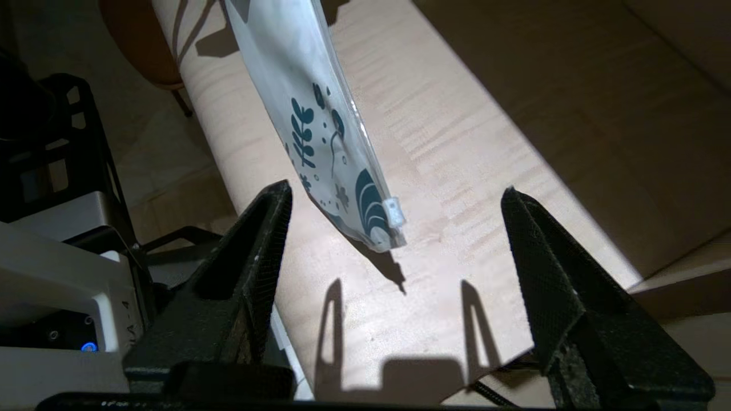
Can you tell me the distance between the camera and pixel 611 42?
0.978 feet

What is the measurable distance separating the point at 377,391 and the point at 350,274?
2.79 inches

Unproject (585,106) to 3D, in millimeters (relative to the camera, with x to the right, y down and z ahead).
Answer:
(163, -75, 278)

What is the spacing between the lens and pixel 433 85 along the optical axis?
0.969 feet

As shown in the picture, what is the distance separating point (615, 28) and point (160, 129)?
1.403m

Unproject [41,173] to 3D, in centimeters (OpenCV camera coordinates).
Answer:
(-44.7, -4.4, 49.4)

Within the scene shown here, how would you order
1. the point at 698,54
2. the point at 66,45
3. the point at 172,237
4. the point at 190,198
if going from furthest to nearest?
the point at 66,45
the point at 190,198
the point at 172,237
the point at 698,54

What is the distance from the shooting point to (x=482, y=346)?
21.8 cm

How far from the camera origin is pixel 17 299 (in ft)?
1.038

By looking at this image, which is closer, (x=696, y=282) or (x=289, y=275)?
(x=696, y=282)

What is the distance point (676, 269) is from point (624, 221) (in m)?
0.043

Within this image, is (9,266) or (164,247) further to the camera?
(164,247)

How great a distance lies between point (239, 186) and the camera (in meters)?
0.279

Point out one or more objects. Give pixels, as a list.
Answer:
- bag (320, 131)
- small white slider (394, 212)

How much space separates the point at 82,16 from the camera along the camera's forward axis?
5.251ft

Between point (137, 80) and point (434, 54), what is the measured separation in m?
1.520

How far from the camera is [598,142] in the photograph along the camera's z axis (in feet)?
0.869

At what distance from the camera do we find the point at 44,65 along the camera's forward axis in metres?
1.521
